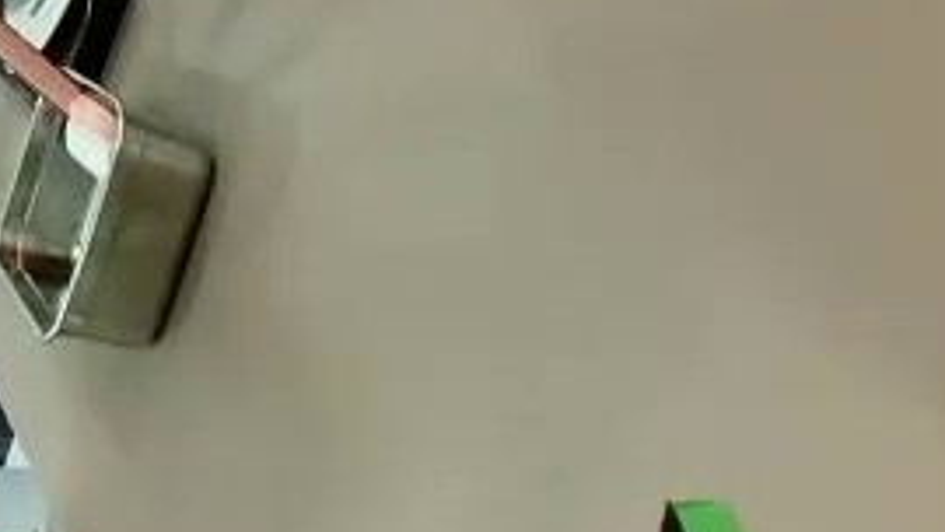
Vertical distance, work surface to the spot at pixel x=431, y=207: 0.0 inches
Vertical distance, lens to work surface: 9.5 inches
